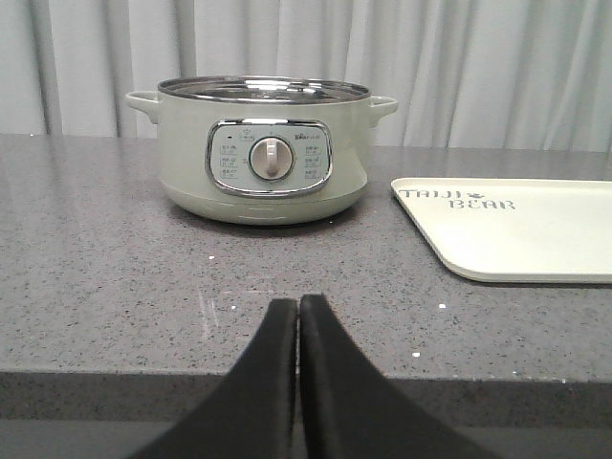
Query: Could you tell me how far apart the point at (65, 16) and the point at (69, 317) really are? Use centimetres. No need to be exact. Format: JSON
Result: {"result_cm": 67}
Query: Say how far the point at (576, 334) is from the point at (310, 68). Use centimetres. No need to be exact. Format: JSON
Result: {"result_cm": 64}
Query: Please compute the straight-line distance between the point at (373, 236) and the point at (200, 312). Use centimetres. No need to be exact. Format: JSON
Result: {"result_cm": 21}
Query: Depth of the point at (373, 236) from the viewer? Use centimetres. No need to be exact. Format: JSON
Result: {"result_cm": 49}
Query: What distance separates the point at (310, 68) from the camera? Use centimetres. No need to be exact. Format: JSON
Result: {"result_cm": 85}
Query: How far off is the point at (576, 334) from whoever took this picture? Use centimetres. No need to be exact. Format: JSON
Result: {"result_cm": 34}
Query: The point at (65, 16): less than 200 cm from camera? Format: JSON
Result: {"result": true}
